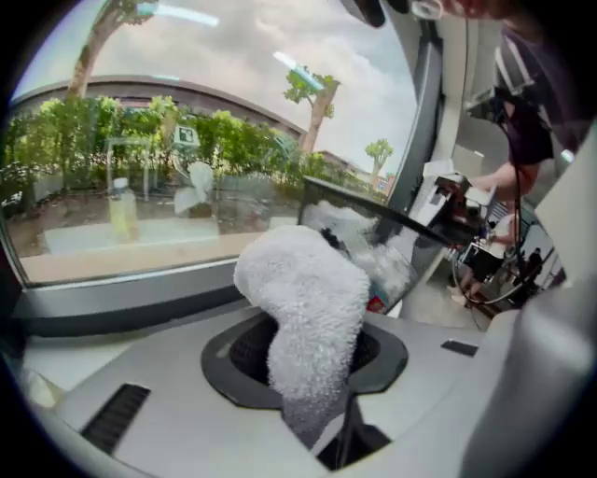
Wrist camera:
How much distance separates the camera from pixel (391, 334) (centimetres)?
6.1
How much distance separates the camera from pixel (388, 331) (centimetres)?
6.3
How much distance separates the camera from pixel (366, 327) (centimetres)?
6.9
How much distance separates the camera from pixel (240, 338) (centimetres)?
6.1
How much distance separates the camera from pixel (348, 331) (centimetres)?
6.1
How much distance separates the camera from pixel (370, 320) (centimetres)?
7.5
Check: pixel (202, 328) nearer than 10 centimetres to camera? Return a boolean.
true
